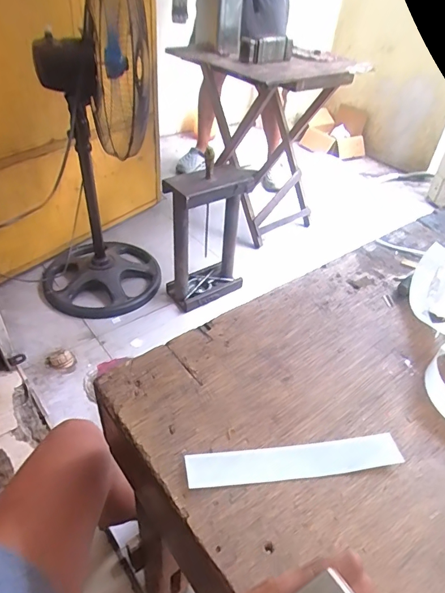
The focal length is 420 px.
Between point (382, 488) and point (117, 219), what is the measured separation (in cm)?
167.7

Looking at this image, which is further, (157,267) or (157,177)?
(157,177)

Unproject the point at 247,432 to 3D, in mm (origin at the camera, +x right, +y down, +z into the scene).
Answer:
(24, 131, 401)

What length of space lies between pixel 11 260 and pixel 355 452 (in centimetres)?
142.8

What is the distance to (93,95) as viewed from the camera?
3.676ft

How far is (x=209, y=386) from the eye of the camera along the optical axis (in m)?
0.44

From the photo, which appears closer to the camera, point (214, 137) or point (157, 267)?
point (157, 267)

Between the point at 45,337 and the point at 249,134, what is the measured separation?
1.67 m

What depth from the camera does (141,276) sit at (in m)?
1.61

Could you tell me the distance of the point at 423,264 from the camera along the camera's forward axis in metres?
0.57

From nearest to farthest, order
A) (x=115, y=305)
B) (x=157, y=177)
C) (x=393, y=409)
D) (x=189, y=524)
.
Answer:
(x=189, y=524), (x=393, y=409), (x=115, y=305), (x=157, y=177)

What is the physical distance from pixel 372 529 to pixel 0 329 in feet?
3.23

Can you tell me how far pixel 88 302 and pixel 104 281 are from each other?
0.344 feet

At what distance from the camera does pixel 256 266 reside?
1773mm

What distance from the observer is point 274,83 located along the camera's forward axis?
1265 millimetres

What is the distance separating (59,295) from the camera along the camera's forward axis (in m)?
1.49

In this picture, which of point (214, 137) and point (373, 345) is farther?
point (214, 137)

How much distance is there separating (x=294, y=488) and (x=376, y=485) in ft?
0.24

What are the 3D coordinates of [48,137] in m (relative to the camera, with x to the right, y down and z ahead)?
(-0.594, -0.544, 1.419)

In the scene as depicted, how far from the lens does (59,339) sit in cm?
138.7

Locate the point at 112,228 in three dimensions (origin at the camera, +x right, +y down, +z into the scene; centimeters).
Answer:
(-49.5, -30.7, 186.9)

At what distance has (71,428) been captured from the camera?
547mm

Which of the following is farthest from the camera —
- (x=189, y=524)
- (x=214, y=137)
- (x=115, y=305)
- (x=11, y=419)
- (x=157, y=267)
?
(x=214, y=137)
